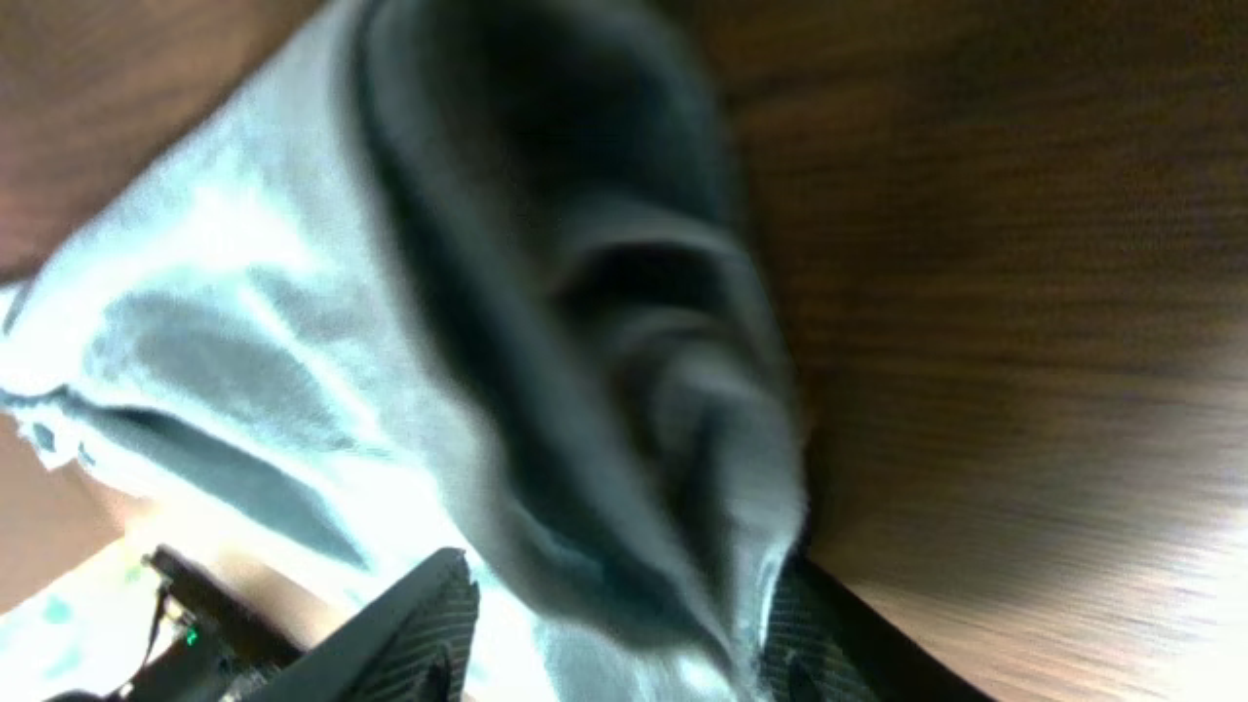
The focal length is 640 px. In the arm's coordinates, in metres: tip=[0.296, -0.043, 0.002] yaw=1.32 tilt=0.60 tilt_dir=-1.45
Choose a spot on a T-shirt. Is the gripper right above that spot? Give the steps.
T-shirt: pixel (396, 330)
Where the gripper would land: (632, 561)
Offset right in the picture ≈ -0.046 m
Offset up in the picture ≈ 0.026 m
Picture right, in the arm's axes = (cos(yaw), sin(yaw)) = (cos(1.32), sin(1.32)) = (0.248, 0.969)
Picture up, in the arm's axes = (-sin(yaw), cos(yaw)) = (-0.969, 0.248)
Move = offset right * picture right + offset up * picture up = -0.046 * (0.248, 0.969) + 0.026 * (-0.969, 0.248) = (-0.037, -0.038) m
New position = tip + move = (0.296, -0.043) + (-0.037, -0.038) = (0.259, -0.081) m
Length of the move = sqrt((-0.037)^2 + (-0.038)^2) = 0.053 m
Lined up (within 0.02 m)? 0.053 >= 0.02, so no
